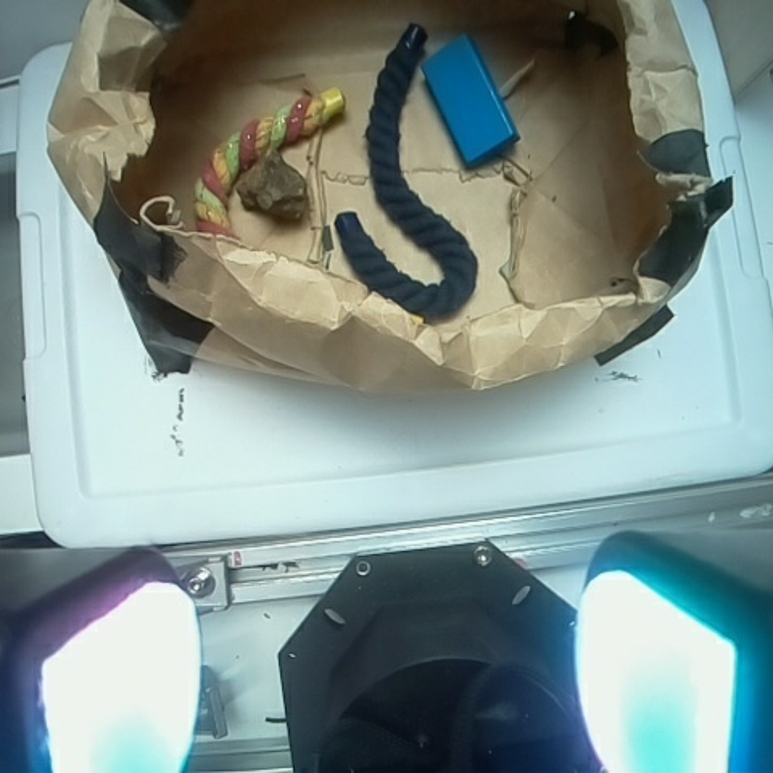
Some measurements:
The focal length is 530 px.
- Judging by the image, how wide do you think the blue block at (x=469, y=100) is?
- 33 mm or so.
- distance camera the blue block at (x=469, y=100)
- Its depth is about 282 mm.
- Give the true size of the blue block at (x=469, y=100) along its longest axis.
- Around 67 mm long.
- Determine the distance from the blue block at (x=469, y=100) to the white bin lid at (x=411, y=450).
- Roughly 192 mm.
- distance camera the white bin lid at (x=411, y=450)
- Looks like 290 mm.
